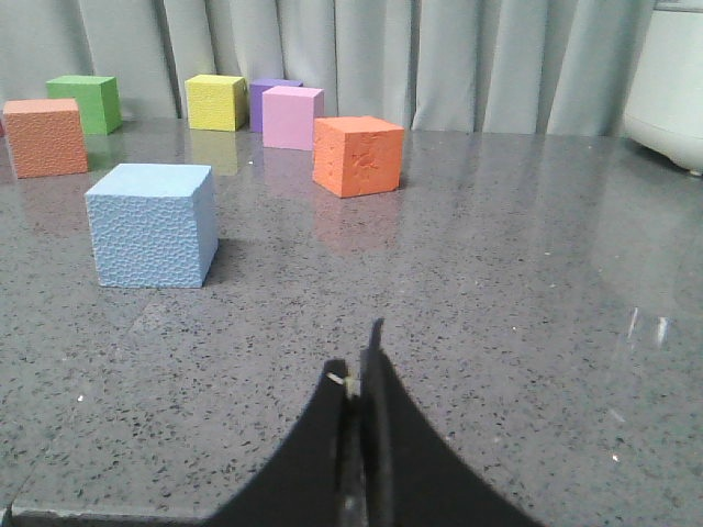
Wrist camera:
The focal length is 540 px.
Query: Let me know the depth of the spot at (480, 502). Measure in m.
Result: 0.065 m.
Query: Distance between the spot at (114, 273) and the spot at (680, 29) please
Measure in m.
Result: Roughly 0.593 m.
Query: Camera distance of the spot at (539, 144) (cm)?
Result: It's 70.6 cm away.
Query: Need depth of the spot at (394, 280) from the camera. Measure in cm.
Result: It's roughly 35.2 cm from the lens.
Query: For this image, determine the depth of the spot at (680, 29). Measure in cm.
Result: It's about 56.5 cm away.
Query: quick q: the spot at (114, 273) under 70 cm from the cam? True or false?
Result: True.
